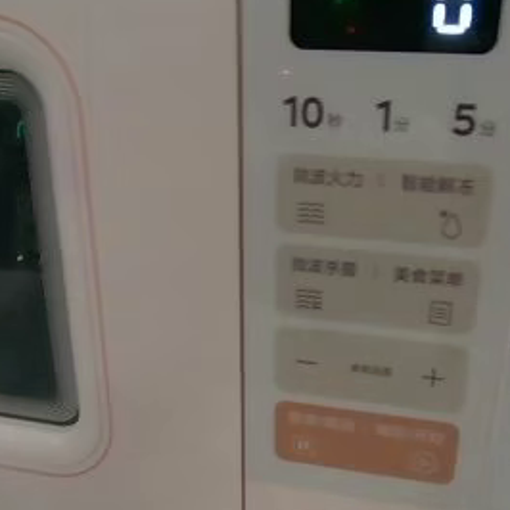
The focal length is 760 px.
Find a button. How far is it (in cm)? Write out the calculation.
Position in the image: (336, 365)
Endpoints: (276, 357), (466, 381)
Size in pixels = sqrt((466 - 276)^2 + (381 - 357)^2) = 192 px
Physical size ≈ 5.8 cm
Distance = focal length * physical size / size in pixels = 760 * 5.8 / 192 = 23.0 cm
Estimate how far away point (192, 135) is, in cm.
21.4
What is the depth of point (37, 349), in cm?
26.9
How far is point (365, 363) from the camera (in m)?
0.23
